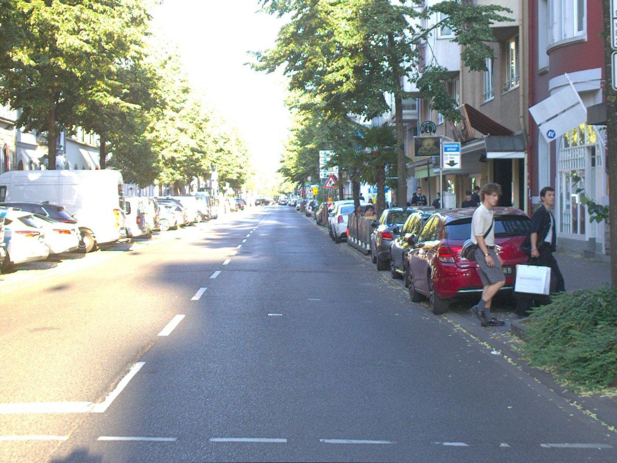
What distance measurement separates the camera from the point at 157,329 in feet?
52.7

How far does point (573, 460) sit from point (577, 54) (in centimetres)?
2414

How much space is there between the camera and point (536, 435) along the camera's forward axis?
9.07 metres

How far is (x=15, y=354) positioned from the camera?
13657mm

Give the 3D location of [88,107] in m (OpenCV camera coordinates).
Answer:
(-7.05, -3.94, 42.24)

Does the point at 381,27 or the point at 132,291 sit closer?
the point at 132,291

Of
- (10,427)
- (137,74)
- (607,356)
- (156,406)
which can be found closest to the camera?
(10,427)

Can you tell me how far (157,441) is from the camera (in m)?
8.51

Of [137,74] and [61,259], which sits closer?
[61,259]

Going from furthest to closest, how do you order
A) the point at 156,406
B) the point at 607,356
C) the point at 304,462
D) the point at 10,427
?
the point at 607,356 → the point at 156,406 → the point at 10,427 → the point at 304,462

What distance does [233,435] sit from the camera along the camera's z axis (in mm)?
8871

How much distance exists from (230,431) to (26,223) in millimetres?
22253

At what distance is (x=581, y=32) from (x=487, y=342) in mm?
17363

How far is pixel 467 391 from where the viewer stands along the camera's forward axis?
11128 millimetres

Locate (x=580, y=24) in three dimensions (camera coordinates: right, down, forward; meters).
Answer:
(6.38, -4.83, 31.10)

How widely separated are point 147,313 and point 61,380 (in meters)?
7.29

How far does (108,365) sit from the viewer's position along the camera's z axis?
1246 cm

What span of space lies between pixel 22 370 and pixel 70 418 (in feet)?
10.0

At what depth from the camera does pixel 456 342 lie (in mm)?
15173

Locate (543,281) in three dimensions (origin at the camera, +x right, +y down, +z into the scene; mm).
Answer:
(3015, 631, 17017)

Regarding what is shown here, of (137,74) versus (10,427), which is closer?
(10,427)

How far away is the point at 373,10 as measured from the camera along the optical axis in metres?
35.0

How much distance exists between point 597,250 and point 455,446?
2370 cm
